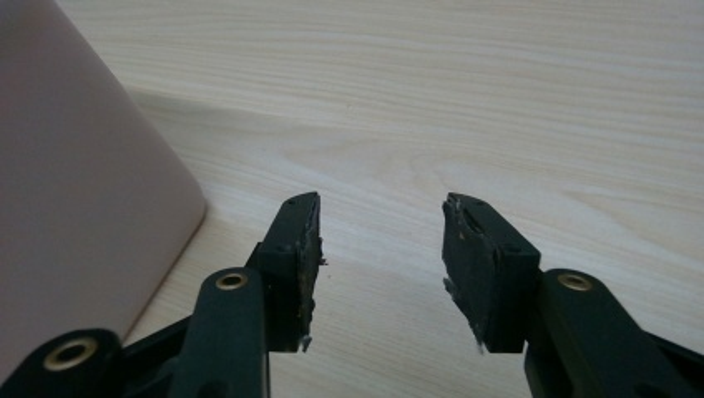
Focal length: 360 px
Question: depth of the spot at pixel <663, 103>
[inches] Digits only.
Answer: 8.1

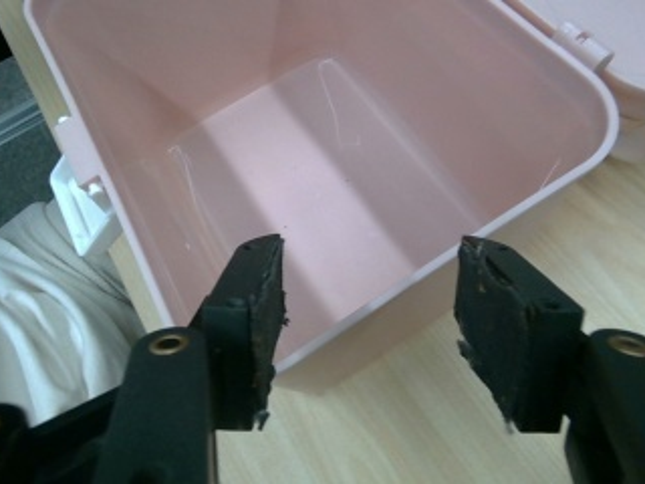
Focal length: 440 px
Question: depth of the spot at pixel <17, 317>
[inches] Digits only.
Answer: 11.6

